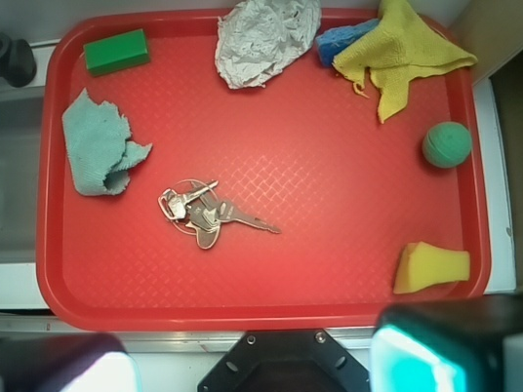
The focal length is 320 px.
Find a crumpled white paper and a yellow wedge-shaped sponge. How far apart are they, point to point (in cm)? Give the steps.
Crumpled white paper: pixel (263, 39), depth: about 27.9 cm
Yellow wedge-shaped sponge: pixel (430, 268), depth: about 28.3 cm
Gap in the image plane: about 25.3 cm
Depth gap = 28.3 - 27.9 = 0.4 cm
Straight-line distance = sqrt(gap in the image plane^2 + depth gap^2) = sqrt(25.3^2 + 0.4^2) = 25.3 cm
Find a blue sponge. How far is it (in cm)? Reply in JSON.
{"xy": [341, 39], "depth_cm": 28.4}
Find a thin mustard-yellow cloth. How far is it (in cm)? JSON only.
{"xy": [398, 53], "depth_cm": 27.4}
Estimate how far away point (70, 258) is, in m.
0.302
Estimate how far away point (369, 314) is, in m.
0.285
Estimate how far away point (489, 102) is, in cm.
31.5
